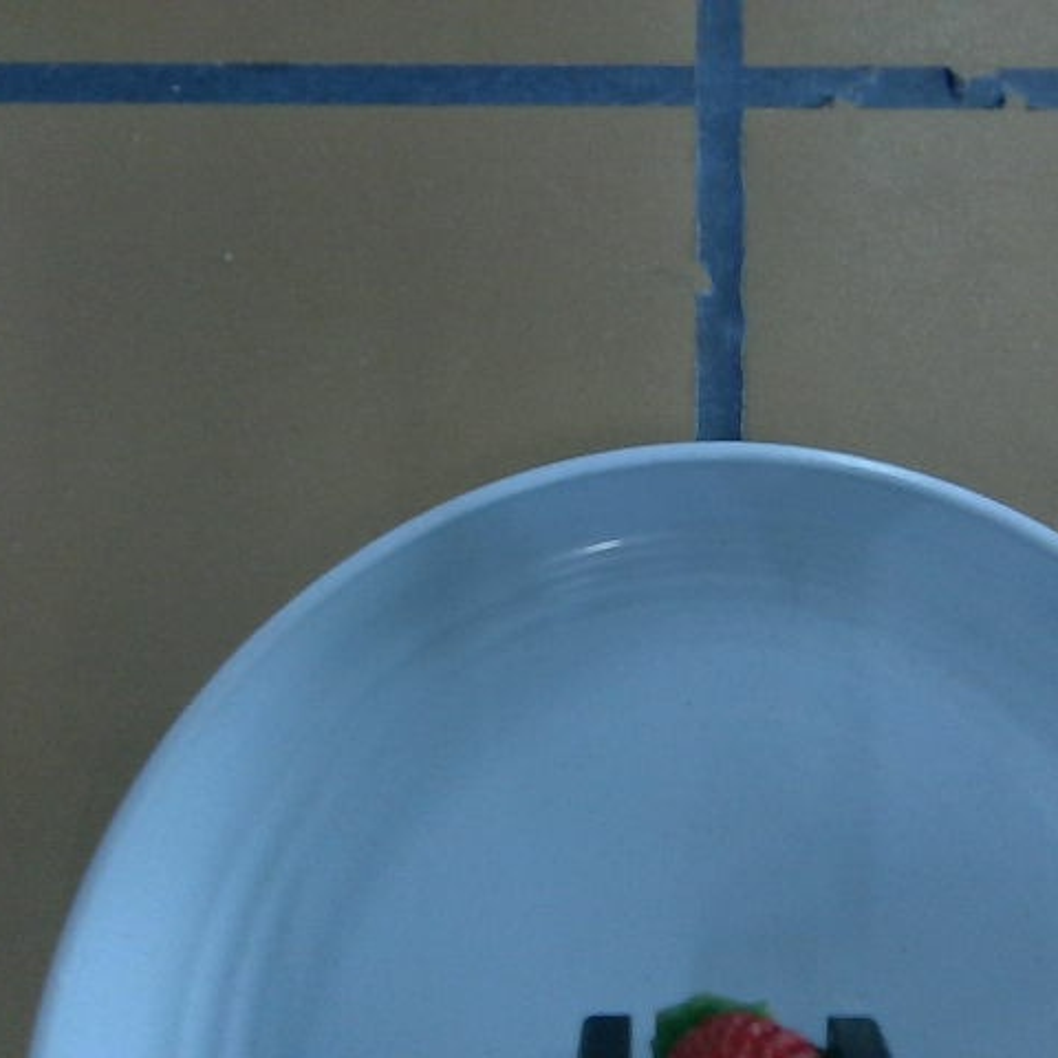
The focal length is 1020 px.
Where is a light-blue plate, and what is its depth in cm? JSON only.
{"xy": [796, 728], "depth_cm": 18.0}
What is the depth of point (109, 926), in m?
0.15
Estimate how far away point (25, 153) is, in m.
0.21
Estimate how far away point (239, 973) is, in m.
0.17
